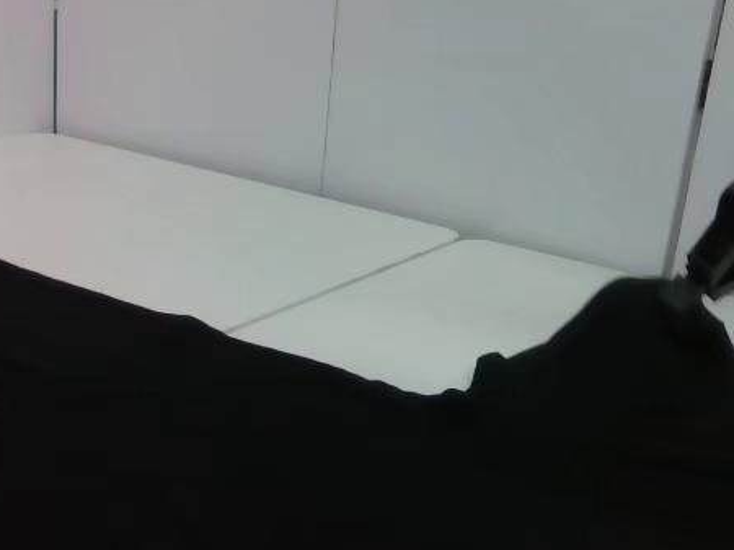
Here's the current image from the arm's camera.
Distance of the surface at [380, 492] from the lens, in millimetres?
The surface at [380, 492] sits about 454mm away.
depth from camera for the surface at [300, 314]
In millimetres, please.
Depth: 686mm.
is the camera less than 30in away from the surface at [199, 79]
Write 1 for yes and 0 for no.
0
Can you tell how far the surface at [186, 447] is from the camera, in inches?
About 18.7in from the camera.
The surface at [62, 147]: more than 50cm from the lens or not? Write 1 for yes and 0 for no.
1
